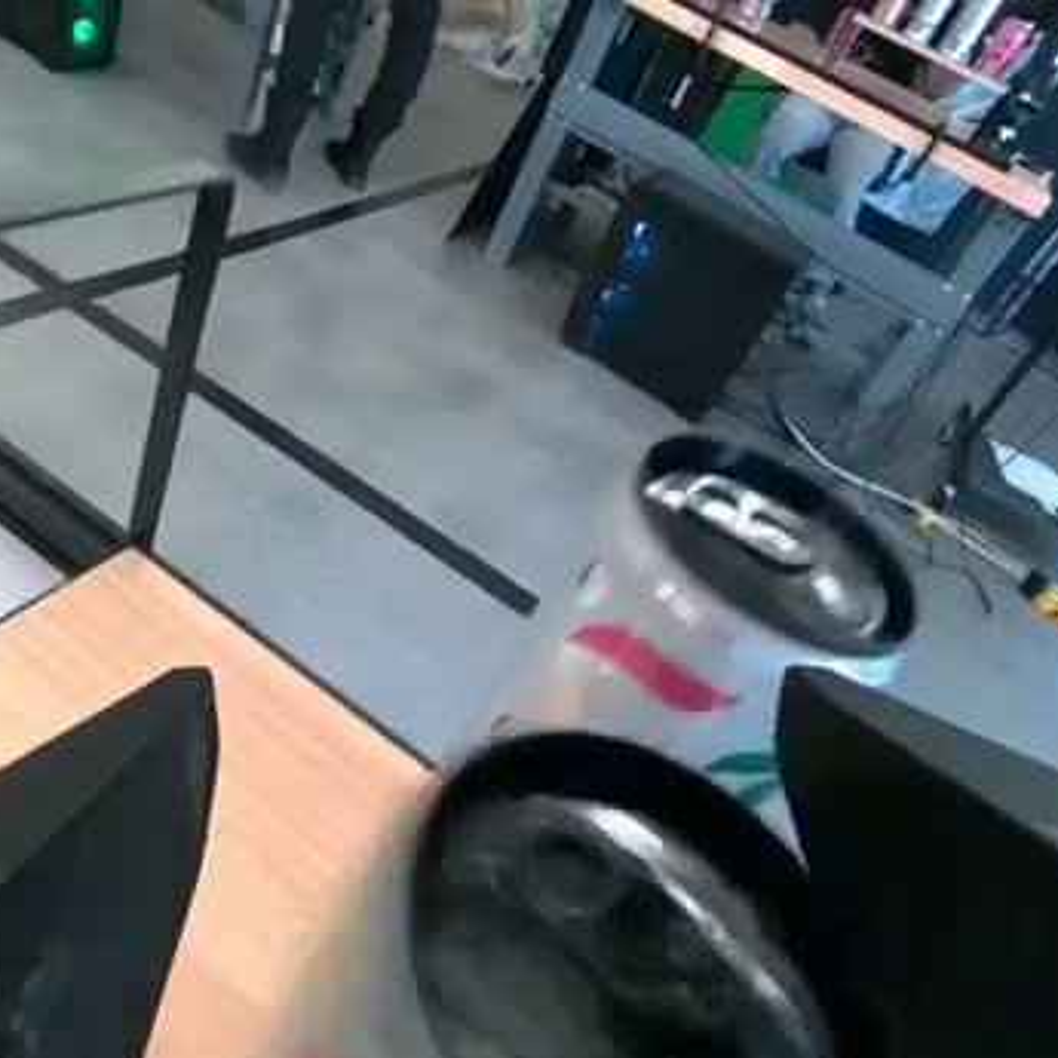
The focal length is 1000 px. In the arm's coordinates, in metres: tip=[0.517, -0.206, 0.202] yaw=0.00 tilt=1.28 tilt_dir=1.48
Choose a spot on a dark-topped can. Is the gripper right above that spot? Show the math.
Dark-topped can: pixel (617, 890)
Where the gripper would land: (450, 820)
Gap right in the image ~ 0.019 m
Gap up in the image ~ -0.008 m
Image right, in the arm's axes = (cos(yaw), sin(yaw)) = (cos(0.00), sin(0.00)) = (1.000, 0.000)
Image up, in the arm's axes = (-sin(yaw), cos(yaw)) = (0.000, 1.000)
Move = gap right * image right + gap up * image up = 0.019 * (1.000, 0.000) + (-0.008) * (0.000, 1.000) = (0.019, -0.008) m
Target = tip + move = (0.517, -0.206) + (0.019, -0.008) = (0.536, -0.214) m
Length of the move = sqrt(0.019**2 + (-0.008)**2) = 0.021 m
Lined up (within 0.02 m)? 0.021 >= 0.02, so no
